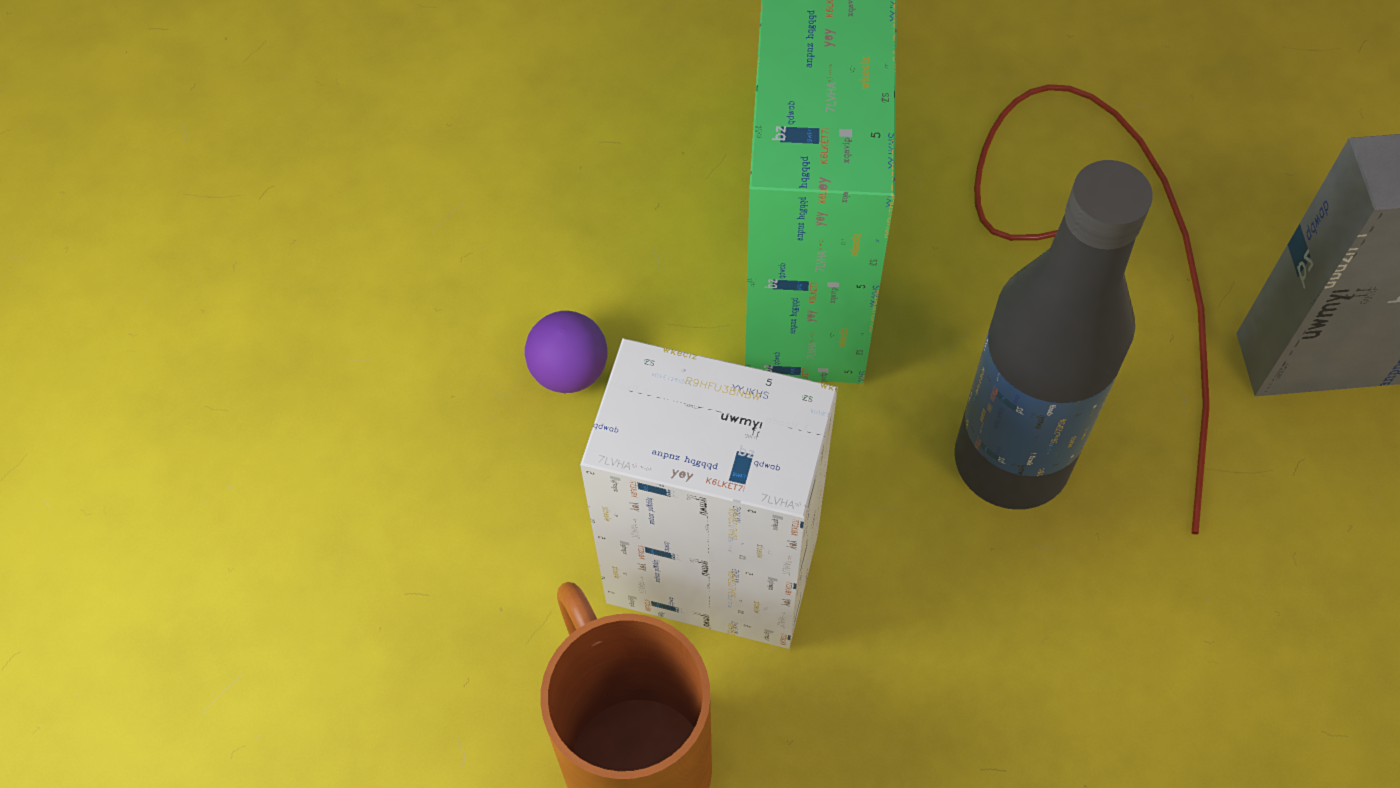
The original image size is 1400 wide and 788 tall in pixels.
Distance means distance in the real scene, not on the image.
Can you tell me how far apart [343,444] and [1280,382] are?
0.484m

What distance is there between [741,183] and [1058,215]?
0.178m

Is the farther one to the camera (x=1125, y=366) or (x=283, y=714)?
(x=1125, y=366)

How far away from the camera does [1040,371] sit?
0.662m

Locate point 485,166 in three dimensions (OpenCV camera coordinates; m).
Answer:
(-0.122, -0.130, 0.887)

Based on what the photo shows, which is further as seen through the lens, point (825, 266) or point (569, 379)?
point (569, 379)

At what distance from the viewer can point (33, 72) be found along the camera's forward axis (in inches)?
36.36

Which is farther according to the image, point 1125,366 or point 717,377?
point 1125,366

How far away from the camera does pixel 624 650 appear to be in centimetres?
67.1

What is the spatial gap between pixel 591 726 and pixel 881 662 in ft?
0.464

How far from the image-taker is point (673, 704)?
72.5cm

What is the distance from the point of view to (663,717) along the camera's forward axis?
0.730 m

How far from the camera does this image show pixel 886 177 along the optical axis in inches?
26.42

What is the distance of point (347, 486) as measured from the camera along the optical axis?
0.793 meters

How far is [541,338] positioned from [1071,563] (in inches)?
11.31

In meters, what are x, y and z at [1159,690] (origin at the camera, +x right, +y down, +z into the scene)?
(0.218, 0.141, 0.737)

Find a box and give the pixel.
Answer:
[707, 489]

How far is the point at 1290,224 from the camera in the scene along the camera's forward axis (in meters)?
0.861
